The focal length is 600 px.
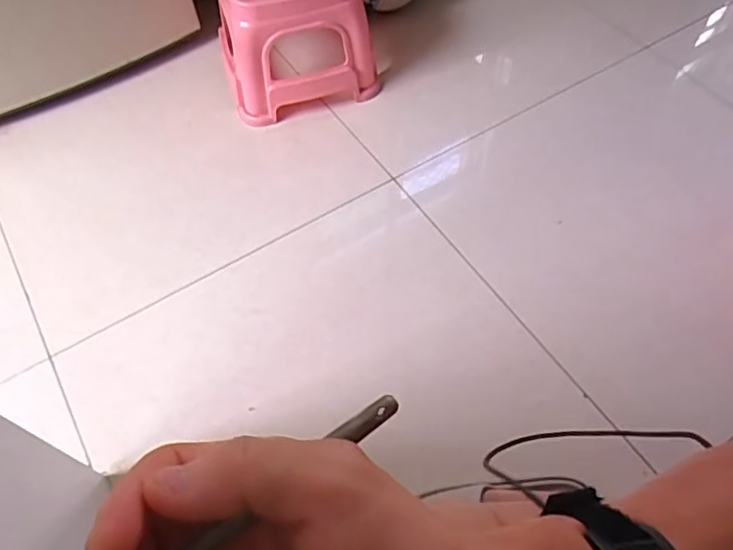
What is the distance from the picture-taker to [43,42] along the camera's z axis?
99.4 cm

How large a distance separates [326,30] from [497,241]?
44.8 centimetres

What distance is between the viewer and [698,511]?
0.831 ft

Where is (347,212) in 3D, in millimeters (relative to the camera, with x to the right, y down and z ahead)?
(-32, -102, 968)

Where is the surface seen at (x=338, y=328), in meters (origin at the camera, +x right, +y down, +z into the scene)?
(-0.041, 0.077, 0.866)

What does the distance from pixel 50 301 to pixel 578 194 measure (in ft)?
2.800

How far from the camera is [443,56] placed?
4.607 feet

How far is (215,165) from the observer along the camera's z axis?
1009mm

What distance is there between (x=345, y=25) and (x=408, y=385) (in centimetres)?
58.4

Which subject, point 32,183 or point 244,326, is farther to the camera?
point 32,183

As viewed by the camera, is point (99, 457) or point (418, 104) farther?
point (418, 104)

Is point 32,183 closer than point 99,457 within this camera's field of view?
No

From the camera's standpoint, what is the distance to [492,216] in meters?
0.958

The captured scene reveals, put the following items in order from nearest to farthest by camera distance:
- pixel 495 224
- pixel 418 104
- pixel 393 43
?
pixel 495 224 < pixel 418 104 < pixel 393 43

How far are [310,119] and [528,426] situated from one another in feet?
2.083

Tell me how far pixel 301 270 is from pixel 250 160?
240mm

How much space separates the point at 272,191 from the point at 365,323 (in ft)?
0.987

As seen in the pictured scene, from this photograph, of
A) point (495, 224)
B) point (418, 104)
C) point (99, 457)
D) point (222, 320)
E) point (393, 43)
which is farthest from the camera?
point (393, 43)

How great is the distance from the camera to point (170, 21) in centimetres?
108.6

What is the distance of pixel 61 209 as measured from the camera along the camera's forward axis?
0.994 m

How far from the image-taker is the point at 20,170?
1.031 m

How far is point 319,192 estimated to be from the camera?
101.9cm

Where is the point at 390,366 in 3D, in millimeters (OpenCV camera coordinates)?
(33, 127, 832)
